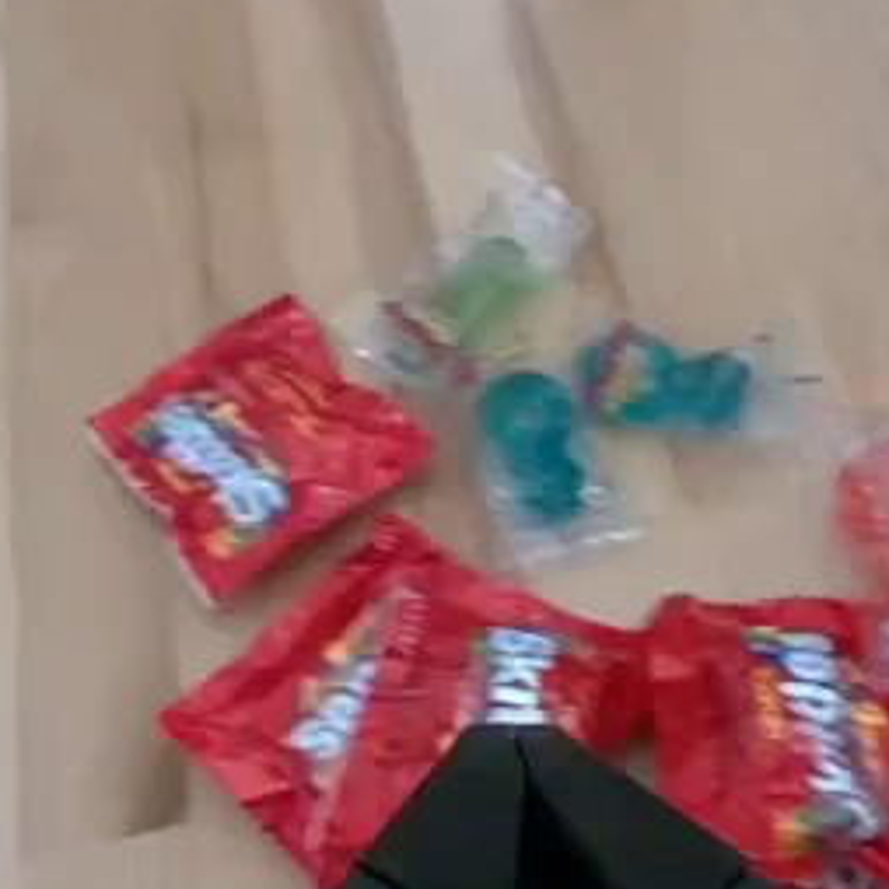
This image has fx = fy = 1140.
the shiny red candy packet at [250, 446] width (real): 63 millimeters.
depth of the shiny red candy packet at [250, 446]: 311 millimeters.
